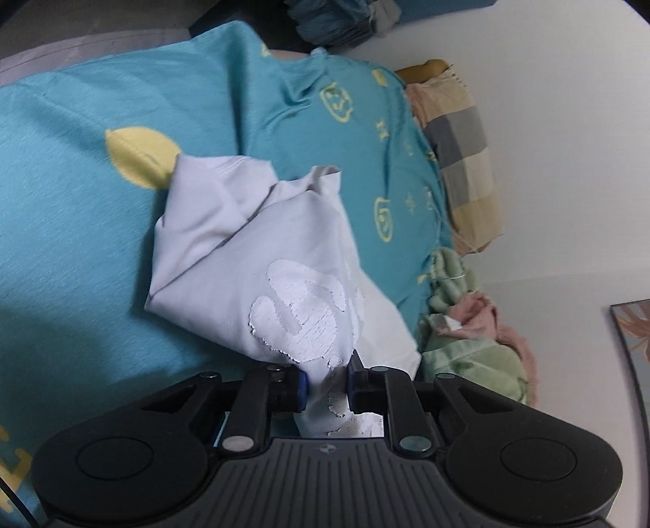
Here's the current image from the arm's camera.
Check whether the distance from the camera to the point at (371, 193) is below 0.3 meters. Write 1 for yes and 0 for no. 0
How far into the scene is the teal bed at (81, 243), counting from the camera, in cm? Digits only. 11.1
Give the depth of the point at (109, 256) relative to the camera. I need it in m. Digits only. 0.125
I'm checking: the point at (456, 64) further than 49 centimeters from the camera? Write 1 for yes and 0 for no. 1
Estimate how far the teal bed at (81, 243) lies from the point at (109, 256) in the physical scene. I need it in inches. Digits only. 0.7
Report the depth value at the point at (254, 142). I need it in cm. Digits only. 22.3
